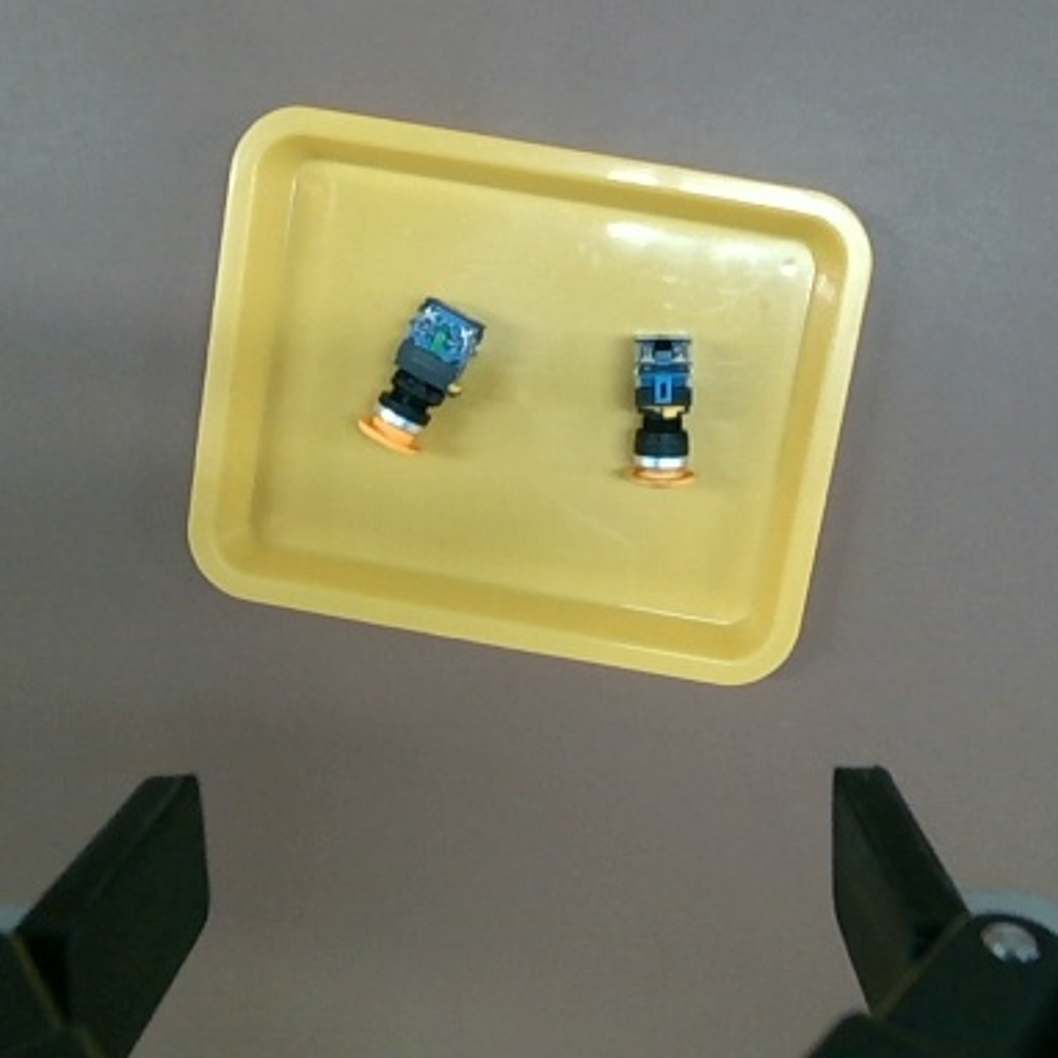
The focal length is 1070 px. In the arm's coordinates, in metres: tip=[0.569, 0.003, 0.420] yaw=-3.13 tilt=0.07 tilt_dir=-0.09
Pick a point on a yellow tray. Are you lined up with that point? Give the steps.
Yellow tray: at (512, 534)
Spot straight below the gripper: (620, 424)
Error right in the image ≈ -0.061 m
Error up in the image ≈ -0.061 m
Image right, in the arm's axes = (cos(yaw), sin(yaw)) = (cos(-3.13), sin(-3.13)) = (-1.000, -0.012)
Image up, in the arm's axes = (-sin(yaw), cos(yaw)) = (0.012, -1.000)
Move = error right × image right + error up × image up = -0.061 × (-1.000, -0.012) + (-0.061) × (0.012, -1.000) = (0.060, 0.062) m
Goal = tip + move = (0.569, 0.003) + (0.060, 0.062) = (0.629, 0.065) m
Length of the move = √(0.060² + 0.062²) = 0.086 m
Lined up (within 0.02 m)? 0.086 ≥ 0.02, so no
